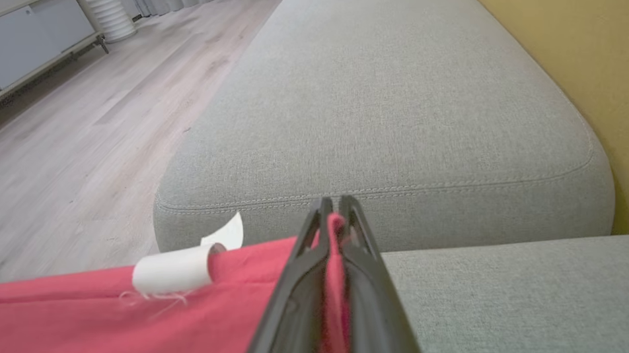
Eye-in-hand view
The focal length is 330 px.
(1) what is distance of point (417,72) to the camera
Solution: approximately 17.2 inches
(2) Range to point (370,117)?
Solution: approximately 15.3 inches
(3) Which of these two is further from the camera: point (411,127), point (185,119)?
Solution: point (185,119)
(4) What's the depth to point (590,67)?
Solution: approximately 14.6 inches
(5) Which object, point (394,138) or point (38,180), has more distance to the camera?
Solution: point (38,180)
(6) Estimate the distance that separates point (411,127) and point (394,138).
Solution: approximately 1.0 inches
